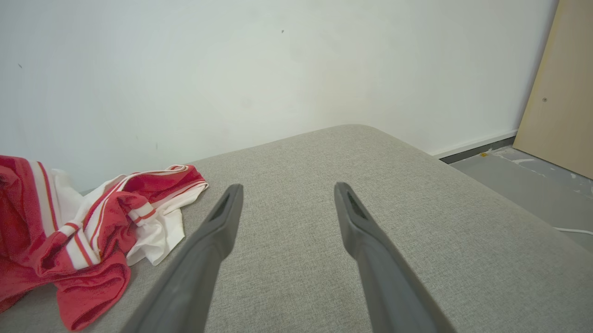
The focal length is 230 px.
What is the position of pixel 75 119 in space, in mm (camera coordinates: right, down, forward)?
(-508, -108, 503)

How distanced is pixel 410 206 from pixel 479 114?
0.839 m

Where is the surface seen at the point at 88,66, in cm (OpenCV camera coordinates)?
(-44.8, -21.6, 47.0)

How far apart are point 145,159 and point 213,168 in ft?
1.018

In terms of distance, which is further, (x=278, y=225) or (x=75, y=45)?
(x=75, y=45)

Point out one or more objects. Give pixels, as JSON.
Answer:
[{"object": "tan panel", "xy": [561, 92]}]

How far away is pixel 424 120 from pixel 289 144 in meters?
0.564

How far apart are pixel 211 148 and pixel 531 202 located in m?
1.009

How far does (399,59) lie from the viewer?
0.654 m

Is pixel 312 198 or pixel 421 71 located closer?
pixel 312 198

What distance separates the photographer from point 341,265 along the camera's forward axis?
0.206 metres

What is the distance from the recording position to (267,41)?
21.46 inches

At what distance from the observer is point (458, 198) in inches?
10.27

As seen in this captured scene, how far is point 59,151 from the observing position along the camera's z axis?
1.703 ft

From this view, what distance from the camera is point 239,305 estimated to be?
18.7 cm

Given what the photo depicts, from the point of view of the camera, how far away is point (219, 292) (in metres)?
0.197

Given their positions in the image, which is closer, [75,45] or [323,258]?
[323,258]

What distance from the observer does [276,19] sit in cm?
53.1
